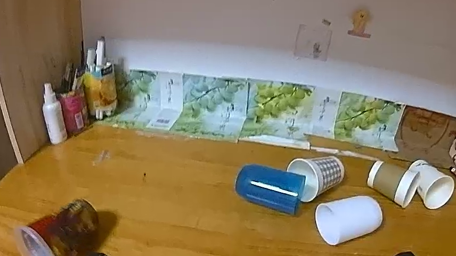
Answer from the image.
I'd like to know the width of the frosted white cup at (352, 217). Report lengths in cm.
For the frosted white cup at (352, 217), the width is 6 cm.
Can you tell how far the frosted white cup at (352, 217) is from the camera? Report lengths in cm.
Seen from the camera, the frosted white cup at (352, 217) lies at a depth of 45 cm.
